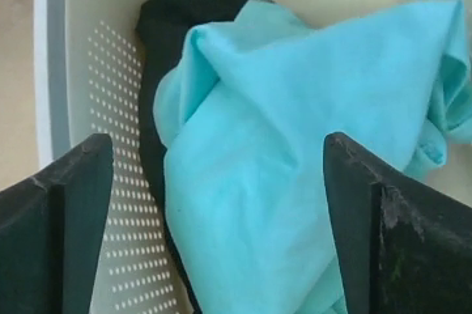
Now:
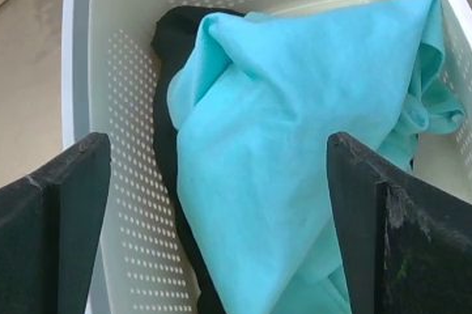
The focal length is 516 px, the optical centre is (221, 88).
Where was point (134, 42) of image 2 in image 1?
[116, 32]
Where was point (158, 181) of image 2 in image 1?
[146, 191]
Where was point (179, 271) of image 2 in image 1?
[169, 289]
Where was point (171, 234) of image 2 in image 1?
[161, 251]
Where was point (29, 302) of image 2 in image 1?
on the gripper
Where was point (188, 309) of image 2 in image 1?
out of view
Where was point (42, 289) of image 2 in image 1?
on the gripper
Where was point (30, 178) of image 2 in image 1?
on the gripper
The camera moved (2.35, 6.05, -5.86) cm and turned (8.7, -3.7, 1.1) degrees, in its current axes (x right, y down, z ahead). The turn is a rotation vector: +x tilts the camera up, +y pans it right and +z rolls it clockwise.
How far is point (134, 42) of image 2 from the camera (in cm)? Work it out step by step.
Same point in image 1: (116, 32)
Lens distortion: small
Without the rotation = (116, 32) rotated by (-8.7, 3.7, -1.1) degrees = (150, 112)
Disparity in y = 112 - 42 = 70 px
Pixels from centre = 112 - 88 = 24 px
Depth = (focal length * move down - pixels from centre * move ahead) / disparity = (516 * 6.05 - 24 * (-5.86)) / 70 = (3121.8 - (-140.64)) / 70 = 3262.44 / 70 = 46.6 cm
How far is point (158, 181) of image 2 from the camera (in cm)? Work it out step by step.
Same point in image 1: (146, 191)
Lens distortion: small
Without the rotation = (146, 191) rotated by (-8.7, 3.7, -1.1) degrees = (180, 276)
Disparity in y = 276 - 181 = 95 px
Pixels from centre = 276 - 88 = 188 px
Depth = (focal length * move down - pixels from centre * move ahead) / disparity = (516 * 6.05 - 188 * (-5.86)) / 95 = (3121.8 - (-1101.68)) / 95 = 4223.48 / 95 = 44.5 cm
